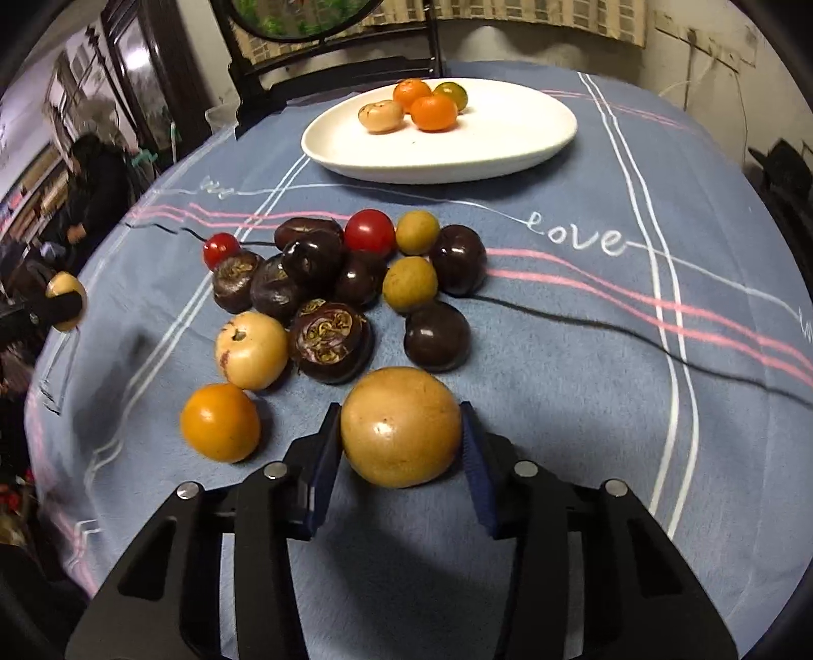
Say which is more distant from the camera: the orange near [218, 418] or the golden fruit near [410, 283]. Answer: In terms of distance to the camera, between the orange near [218, 418] and the golden fruit near [410, 283] the larger belongs to the golden fruit.
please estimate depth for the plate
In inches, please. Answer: In camera coordinates, the plate has a depth of 9.5 inches.
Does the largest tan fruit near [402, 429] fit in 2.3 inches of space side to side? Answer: yes
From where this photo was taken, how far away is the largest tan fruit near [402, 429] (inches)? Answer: The range from the camera to the largest tan fruit near [402, 429] is 3.9 inches.
